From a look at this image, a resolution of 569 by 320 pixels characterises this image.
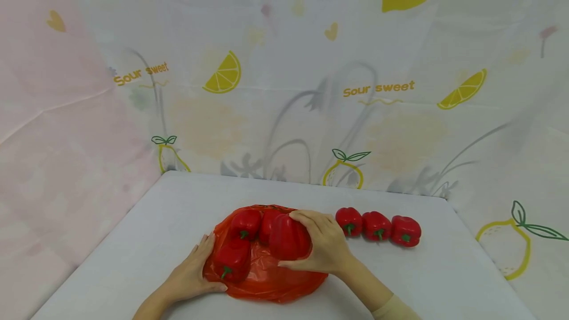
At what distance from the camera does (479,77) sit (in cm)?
47.8

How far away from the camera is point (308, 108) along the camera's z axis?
55.9cm

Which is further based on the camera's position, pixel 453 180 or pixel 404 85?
pixel 453 180

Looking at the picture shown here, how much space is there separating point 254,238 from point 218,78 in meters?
0.447

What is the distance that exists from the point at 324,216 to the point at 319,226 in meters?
0.027

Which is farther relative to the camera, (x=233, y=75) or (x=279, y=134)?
(x=279, y=134)

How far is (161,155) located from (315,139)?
0.509m

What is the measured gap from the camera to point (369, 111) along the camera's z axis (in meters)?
0.547

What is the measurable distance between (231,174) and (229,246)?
0.307 metres

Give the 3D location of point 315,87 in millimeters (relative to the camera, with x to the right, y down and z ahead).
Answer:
(62, -198, 518)

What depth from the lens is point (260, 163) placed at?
68.1 centimetres

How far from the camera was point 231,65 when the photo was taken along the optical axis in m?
0.492

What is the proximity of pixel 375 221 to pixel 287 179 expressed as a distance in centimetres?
30.7

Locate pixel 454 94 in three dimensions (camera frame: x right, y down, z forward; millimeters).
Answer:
(398, -177, 505)

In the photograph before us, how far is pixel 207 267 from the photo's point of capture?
0.451 metres

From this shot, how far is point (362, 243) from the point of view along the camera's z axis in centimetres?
54.6

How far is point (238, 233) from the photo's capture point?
19.78 inches

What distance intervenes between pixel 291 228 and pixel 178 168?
0.539 meters

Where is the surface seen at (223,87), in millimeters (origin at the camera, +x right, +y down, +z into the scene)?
(-166, -202, 527)

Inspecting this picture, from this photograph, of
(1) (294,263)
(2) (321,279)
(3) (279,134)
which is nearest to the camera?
(1) (294,263)

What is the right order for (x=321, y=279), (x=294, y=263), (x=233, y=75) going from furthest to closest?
(x=233, y=75), (x=321, y=279), (x=294, y=263)

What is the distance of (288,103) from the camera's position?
549mm

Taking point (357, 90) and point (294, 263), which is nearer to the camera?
point (294, 263)
